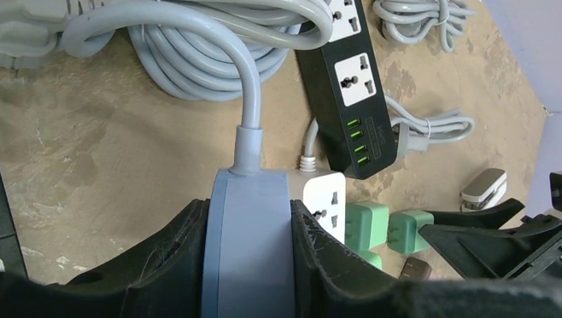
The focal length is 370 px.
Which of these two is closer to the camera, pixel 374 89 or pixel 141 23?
pixel 141 23

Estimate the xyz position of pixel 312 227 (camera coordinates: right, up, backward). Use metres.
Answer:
(0.009, -0.020, -0.110)

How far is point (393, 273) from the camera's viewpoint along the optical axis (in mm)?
433

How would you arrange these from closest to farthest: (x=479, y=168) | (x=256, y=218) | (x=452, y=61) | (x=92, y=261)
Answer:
(x=256, y=218), (x=92, y=261), (x=452, y=61), (x=479, y=168)

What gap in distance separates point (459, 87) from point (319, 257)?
0.479 meters

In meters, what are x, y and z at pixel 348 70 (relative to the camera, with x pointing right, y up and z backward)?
(0.051, 0.067, -0.275)

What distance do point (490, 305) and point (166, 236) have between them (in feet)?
0.274

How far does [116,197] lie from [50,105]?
0.205ft

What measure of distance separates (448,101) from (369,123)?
0.792ft

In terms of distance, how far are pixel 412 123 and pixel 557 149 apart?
1.954 feet

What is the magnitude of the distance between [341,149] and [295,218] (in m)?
0.178

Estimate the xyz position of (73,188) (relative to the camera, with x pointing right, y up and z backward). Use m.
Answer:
(-0.114, -0.016, -0.197)

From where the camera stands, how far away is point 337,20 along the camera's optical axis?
0.265 m

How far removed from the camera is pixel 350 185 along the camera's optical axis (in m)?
0.361

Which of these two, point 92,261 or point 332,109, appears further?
point 332,109

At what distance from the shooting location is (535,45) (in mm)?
582

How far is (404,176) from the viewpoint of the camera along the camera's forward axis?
1.397ft

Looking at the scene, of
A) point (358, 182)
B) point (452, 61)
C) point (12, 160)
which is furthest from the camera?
point (452, 61)

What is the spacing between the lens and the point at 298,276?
0.104m

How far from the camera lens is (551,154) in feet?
2.529

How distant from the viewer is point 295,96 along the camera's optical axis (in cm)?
29.6

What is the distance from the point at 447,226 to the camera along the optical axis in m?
0.374

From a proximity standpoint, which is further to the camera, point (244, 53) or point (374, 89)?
point (374, 89)
